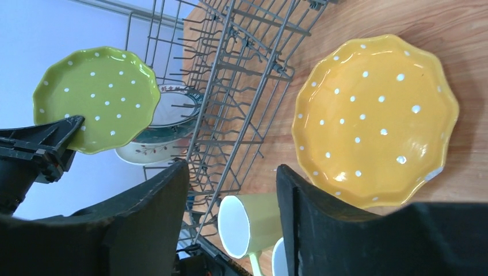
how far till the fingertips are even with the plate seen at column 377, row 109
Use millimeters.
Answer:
119 millimeters.
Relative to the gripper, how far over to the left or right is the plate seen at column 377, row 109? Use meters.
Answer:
0.158 meters to the right.
